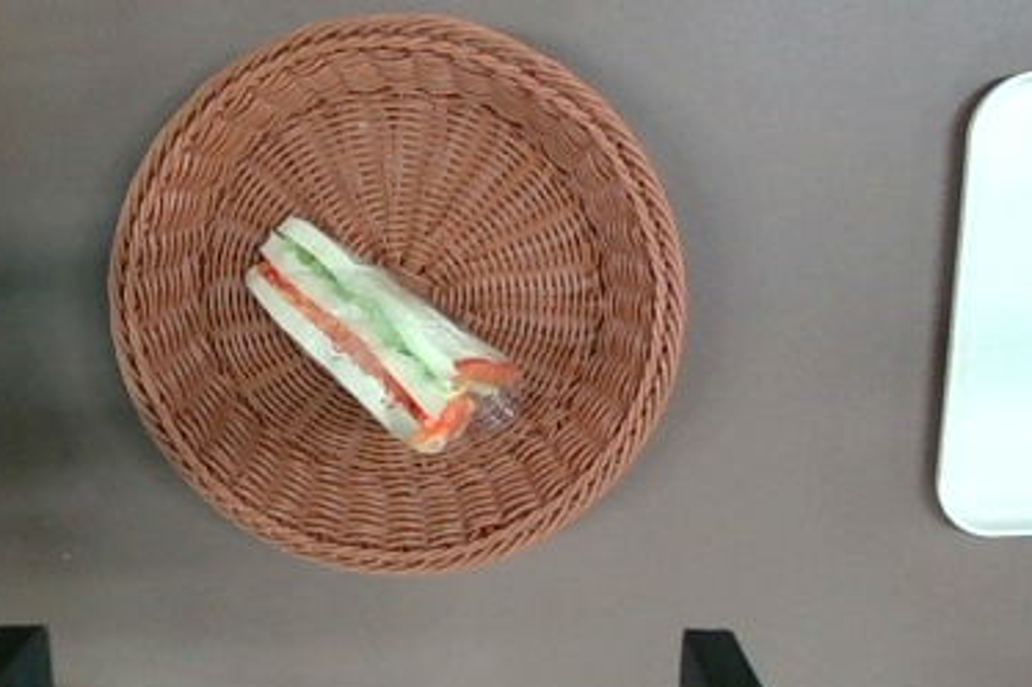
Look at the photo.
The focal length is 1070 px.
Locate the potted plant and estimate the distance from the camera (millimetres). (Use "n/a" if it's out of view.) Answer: n/a
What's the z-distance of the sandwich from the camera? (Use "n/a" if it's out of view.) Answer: 505mm
